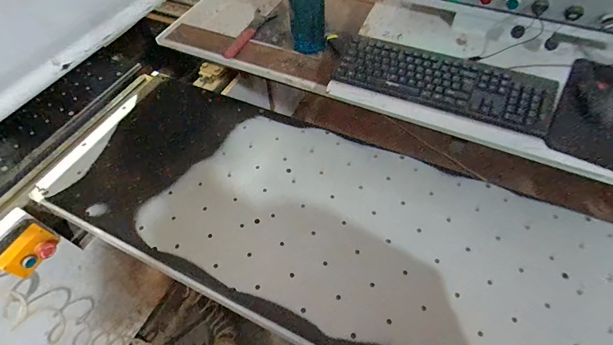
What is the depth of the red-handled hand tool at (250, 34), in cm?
93.5
